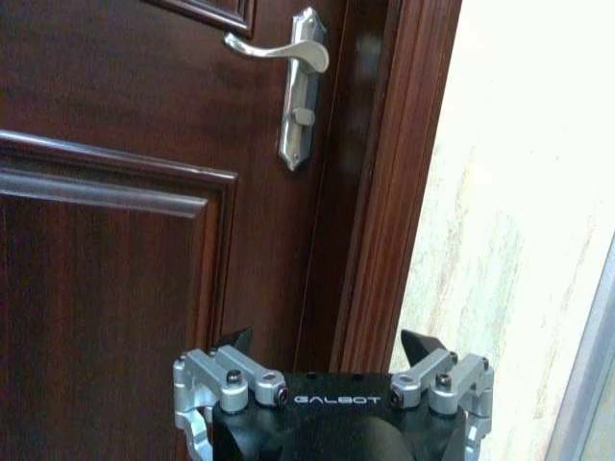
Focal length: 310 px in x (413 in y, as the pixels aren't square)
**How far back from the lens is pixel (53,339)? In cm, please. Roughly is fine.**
~36 cm

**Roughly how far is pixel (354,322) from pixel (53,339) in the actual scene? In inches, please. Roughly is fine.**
~14 in

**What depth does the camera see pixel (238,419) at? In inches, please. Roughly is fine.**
~5 in

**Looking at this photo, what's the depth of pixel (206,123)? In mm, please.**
~372 mm

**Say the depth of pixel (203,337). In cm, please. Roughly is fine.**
~43 cm

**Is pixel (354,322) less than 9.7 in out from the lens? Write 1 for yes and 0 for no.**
0

